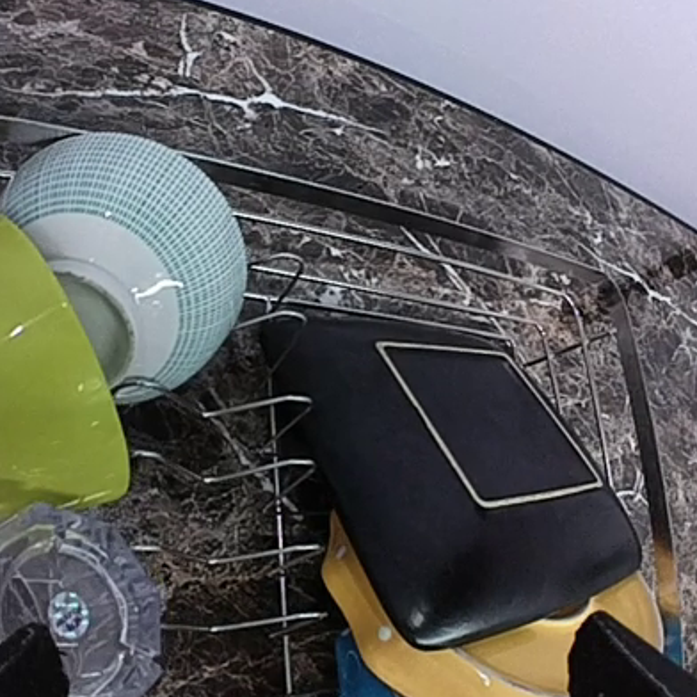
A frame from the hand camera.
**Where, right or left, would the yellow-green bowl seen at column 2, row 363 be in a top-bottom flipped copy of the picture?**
Left

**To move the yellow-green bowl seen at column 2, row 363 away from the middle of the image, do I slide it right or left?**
Left

